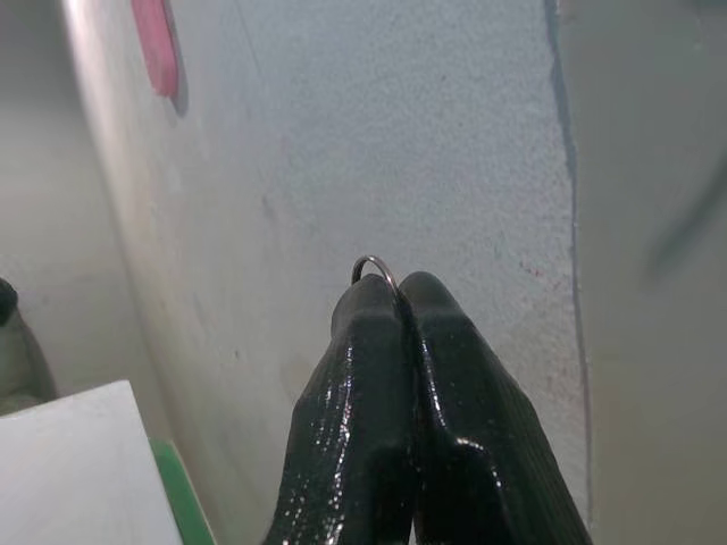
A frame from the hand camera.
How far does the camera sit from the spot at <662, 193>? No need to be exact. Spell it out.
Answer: ten centimetres
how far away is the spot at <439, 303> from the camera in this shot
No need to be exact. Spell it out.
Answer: eight centimetres
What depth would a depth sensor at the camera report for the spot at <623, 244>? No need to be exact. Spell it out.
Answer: eleven centimetres
